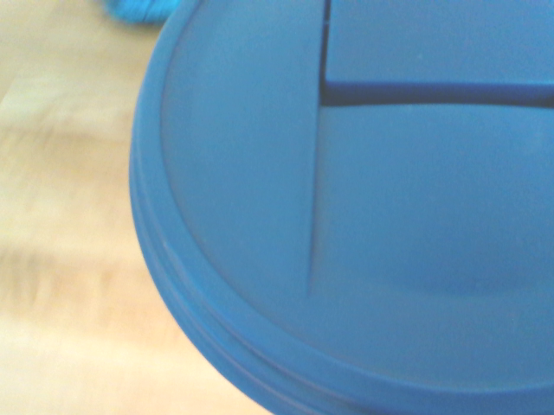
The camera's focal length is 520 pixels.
Depth estimate for the spot at pixel column 4, row 50, please.
Options: 46.6cm | 13.3cm | 20.2cm | 30.7cm
=> 46.6cm
Please report the distance between the lens and the spot at pixel column 143, row 356.
Options: 14.8cm | 51.6cm | 34.1cm | 22.5cm
=> 34.1cm
How distant is the spot at pixel column 33, row 316 from the spot at pixel column 124, row 395?
Options: 2.7cm | 8.7cm | 1.5cm | 4.9cm
=> 8.7cm
Relative to the camera, is the spot at pixel column 124, row 395 farther off than the spot at pixel column 16, row 70?
Options: Yes | No
=> No
I need to know: is the spot at pixel column 9, row 278 over 20cm from the camera?
Options: No | Yes
=> Yes
Need depth of the spot at pixel column 116, row 402 from the camera.
Options: 167.6cm | 97.4cm | 32.9cm | 56.6cm
=> 32.9cm
Checking: how far is the spot at pixel column 4, row 50 from the spot at pixel column 16, row 70?
Options: 2.7cm | 5.9cm
=> 2.7cm
does the spot at pixel column 33, row 316 exceed 20cm in distance from the camera
Options: Yes | No
=> Yes
